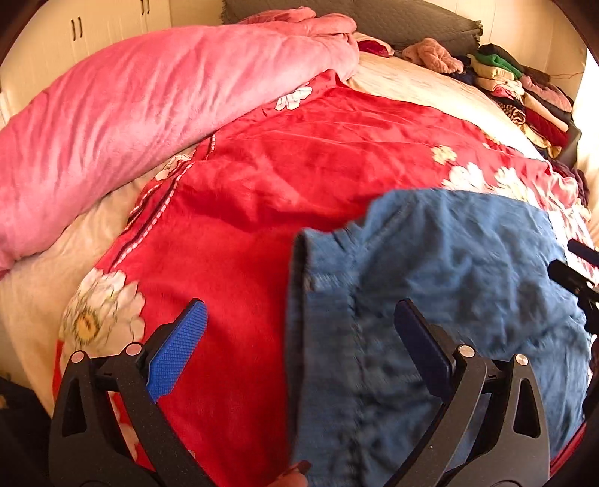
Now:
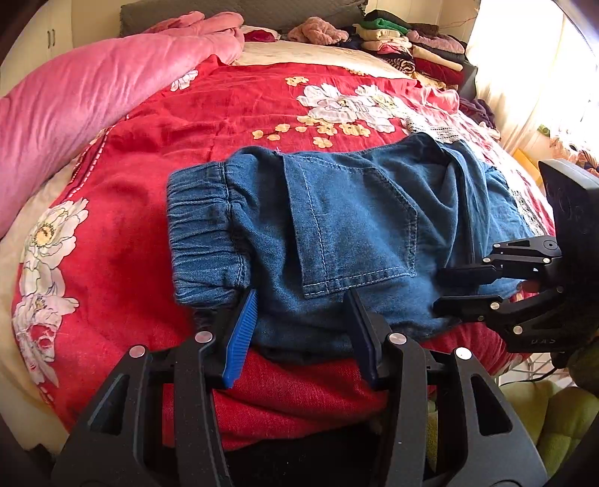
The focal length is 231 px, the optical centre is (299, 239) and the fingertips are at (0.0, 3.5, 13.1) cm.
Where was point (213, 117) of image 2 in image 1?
[337, 199]
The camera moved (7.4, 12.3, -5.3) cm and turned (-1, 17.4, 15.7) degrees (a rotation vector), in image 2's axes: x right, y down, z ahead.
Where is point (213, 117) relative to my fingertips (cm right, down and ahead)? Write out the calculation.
Same point in image 1: (337, 199)
Lens distortion: too large to triangulate
Estimated depth ~ 26.5 cm
Right of the camera ~ -11.5 cm
Down from the camera ~ -16.4 cm
Offset = (right, down, depth) - fingertips = (-11.5, -16.4, 26.5) - (0.0, 3.5, 13.1) = (-11.5, -19.9, 13.4) cm
Would the fingertips close on that exact spot? no
